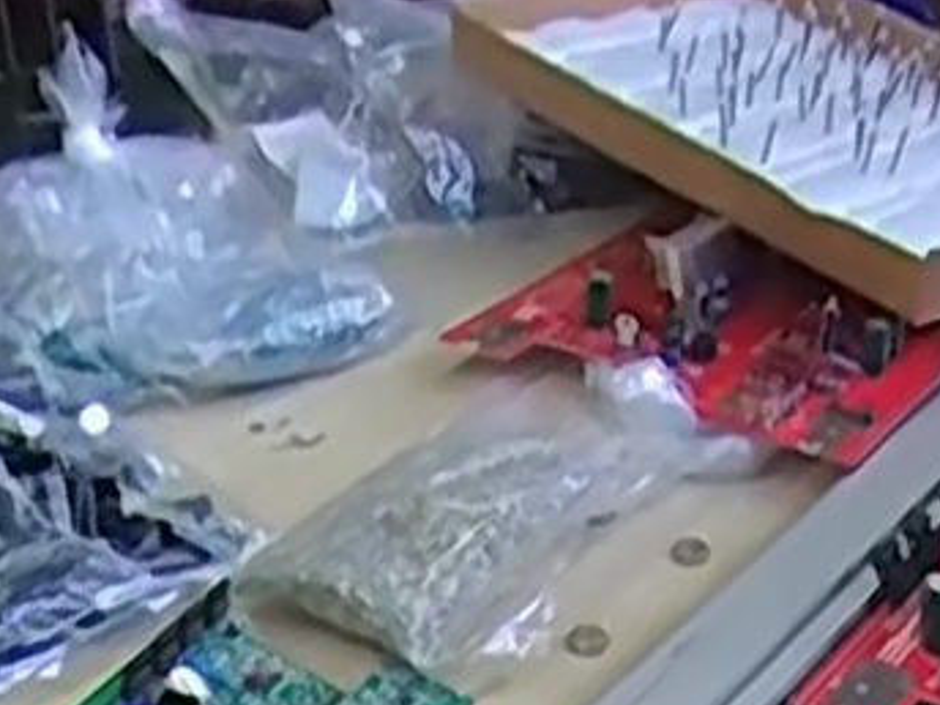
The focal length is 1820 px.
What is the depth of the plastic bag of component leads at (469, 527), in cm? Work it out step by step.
Opposite edges: (235, 591), (767, 452)
Actual size ≈ 20.7 cm
Size in the image = √((767 − 235)² + (591 − 452)²) = 550 px
Distance from the camera = focal length × actual size ÷ size in the image = 1820 × 20.7 ÷ 550 = 68.5 cm
